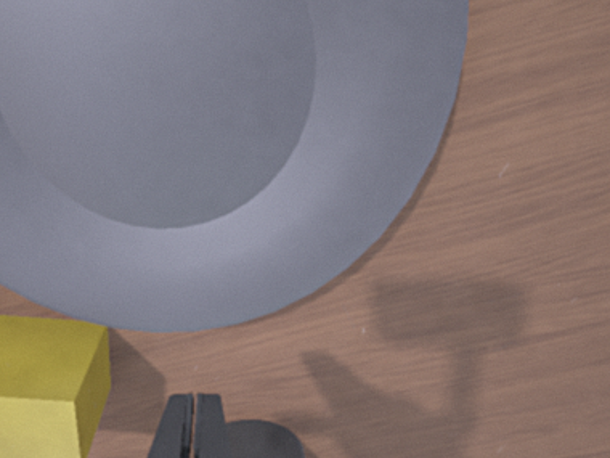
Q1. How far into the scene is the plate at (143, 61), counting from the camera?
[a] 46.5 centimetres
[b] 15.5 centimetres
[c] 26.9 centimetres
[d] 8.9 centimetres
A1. [b]

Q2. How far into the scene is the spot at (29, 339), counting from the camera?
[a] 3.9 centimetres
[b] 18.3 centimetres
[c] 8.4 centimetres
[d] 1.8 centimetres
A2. [b]

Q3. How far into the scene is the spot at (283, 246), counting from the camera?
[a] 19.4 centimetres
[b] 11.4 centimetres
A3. [a]

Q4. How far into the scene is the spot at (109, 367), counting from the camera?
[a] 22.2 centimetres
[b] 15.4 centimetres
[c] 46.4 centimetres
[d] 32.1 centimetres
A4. [a]

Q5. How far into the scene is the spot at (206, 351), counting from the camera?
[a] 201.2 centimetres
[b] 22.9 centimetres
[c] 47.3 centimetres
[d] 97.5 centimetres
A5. [b]

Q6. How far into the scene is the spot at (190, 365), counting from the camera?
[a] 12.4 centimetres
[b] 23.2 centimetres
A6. [b]

